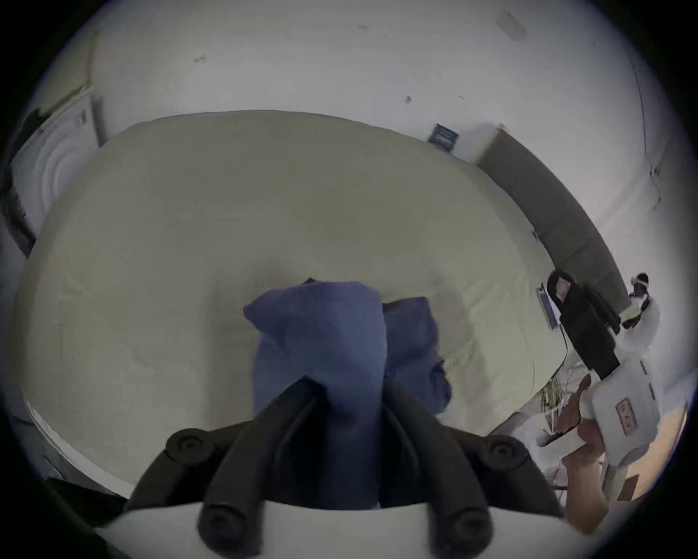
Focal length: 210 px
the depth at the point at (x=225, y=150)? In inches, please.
15.7

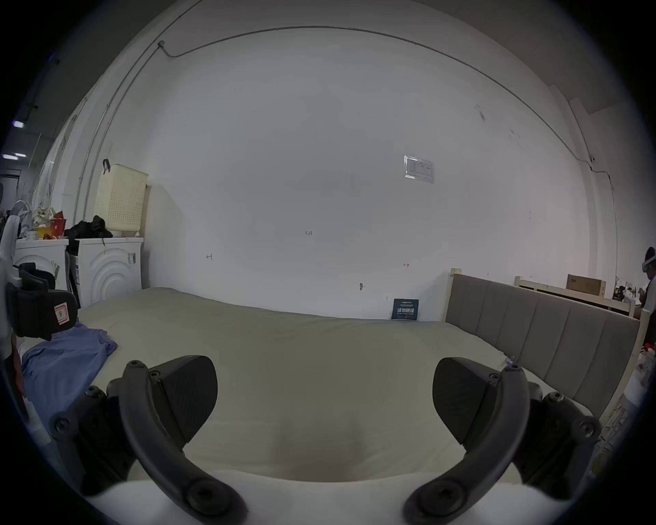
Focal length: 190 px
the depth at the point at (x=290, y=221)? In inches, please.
43.5

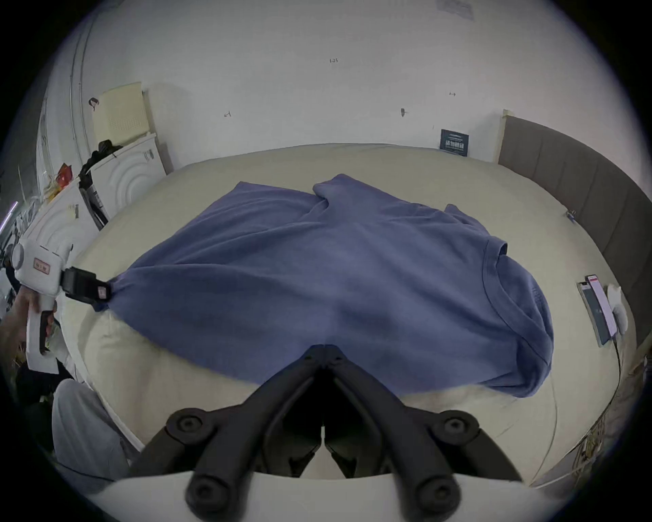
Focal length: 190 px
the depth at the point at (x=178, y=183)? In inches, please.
27.2

